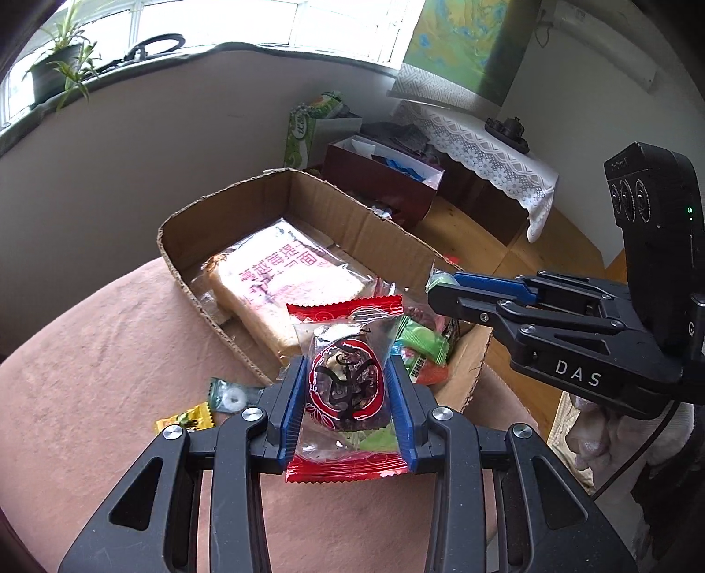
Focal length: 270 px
For this image, determine the depth of pixel (288,290). (Unit: centimeters) Round it.
Answer:
18 cm.
Which lies at a shorter distance from the camera: pixel (336,92) or pixel (485,399)?
Answer:
Pixel (485,399).
Which one is more distant from the lens: pixel (553,375) or pixel (469,176)?
Answer:
Pixel (469,176).
In this picture, how far from the camera is pixel (506,173) (centimeters)? Round it.
Answer:
78 cm.
Taking 48 cm as the threshold, is pixel (416,234) beyond it from the camera?
Answer:
Yes.
How far would I have to move to get from pixel (553,375) to pixel (416,234) in a straight line (centimeters)? Round it.
Answer:
76 cm.
